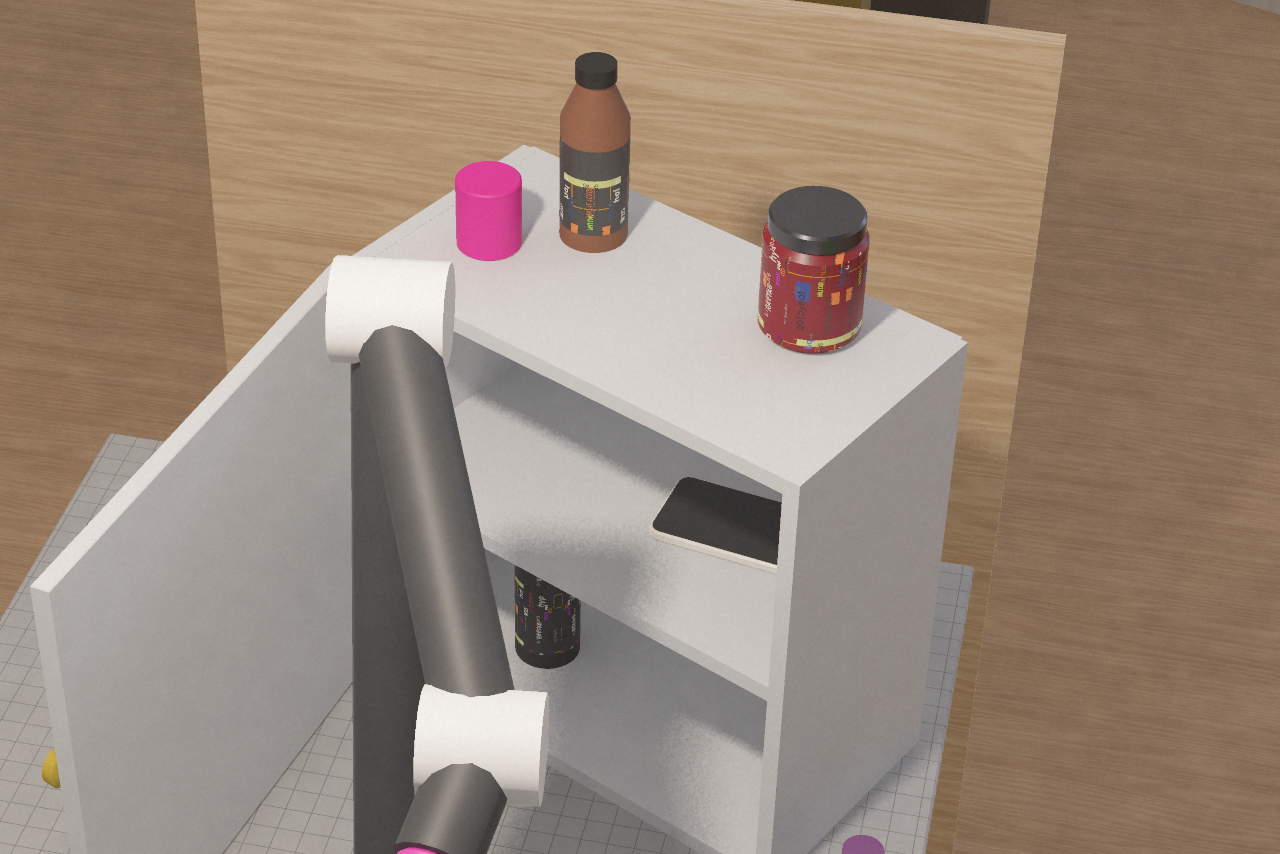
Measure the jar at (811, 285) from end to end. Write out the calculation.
Physical span ≈ 11.5 cm
Endpoints: (805, 352), (820, 186)
Span in pixels = √((820 − 805)² + (352 − 186)²) = 167 px
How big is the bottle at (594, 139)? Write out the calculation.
Physical span ≈ 15.1 cm
Endpoints: (593, 252), (596, 52)
Span in pixels = √((596 − 593)² + (252 − 52)²) = 200 px
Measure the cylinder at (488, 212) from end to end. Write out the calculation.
Physical span ≈ 7.1 cm
Endpoints: (488, 161), (488, 260)
Span in pixels = 260 − 161 = 99 px
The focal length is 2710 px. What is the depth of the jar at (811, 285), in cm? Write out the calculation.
Distance from the camera = focal length × physical span ÷ span in pixels = 2710 × 11.5 ÷ 167 = 186.6 cm
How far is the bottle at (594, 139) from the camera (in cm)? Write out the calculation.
Distance from the camera = focal length × physical span ÷ span in pixels = 2710 × 15.1 ÷ 200 = 204.6 cm
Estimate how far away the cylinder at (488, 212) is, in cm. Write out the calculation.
Distance from the camera = focal length × physical span ÷ span in pixels = 2710 × 7.1 ÷ 99 = 194.4 cm
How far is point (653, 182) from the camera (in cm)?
252.9
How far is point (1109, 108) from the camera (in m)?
4.48
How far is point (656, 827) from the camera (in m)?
2.06
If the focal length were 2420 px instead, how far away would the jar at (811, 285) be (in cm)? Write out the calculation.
Distance from the camera = focal length × physical span ÷ span in pixels = 2420 × 11.5 ÷ 167 = 166.6 cm
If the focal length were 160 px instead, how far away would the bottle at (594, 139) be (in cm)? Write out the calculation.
Distance from the camera = focal length × physical span ÷ span in pixels = 160 × 15.1 ÷ 200 = 12.1 cm
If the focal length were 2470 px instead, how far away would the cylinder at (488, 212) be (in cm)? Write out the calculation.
Distance from the camera = focal length × physical span ÷ span in pixels = 2470 × 7.1 ÷ 99 = 177.1 cm
